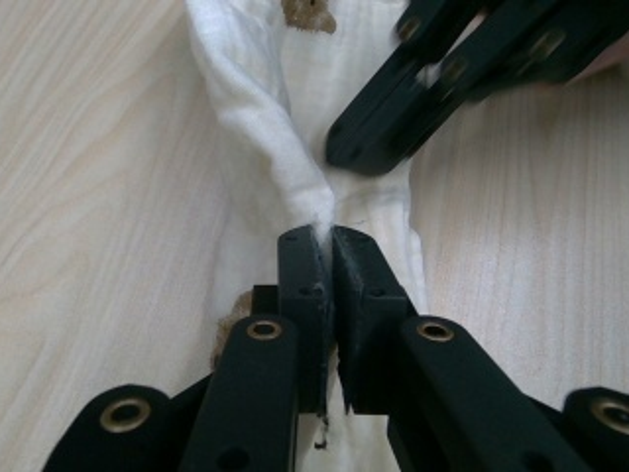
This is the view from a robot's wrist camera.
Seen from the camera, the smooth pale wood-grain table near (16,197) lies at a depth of 0.163 m.
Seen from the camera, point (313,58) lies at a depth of 0.185 m.
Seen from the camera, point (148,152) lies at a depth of 0.177 m.
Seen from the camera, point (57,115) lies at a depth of 0.183 m.
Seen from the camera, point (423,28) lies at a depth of 0.128 m.
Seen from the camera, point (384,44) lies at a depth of 0.197 m.
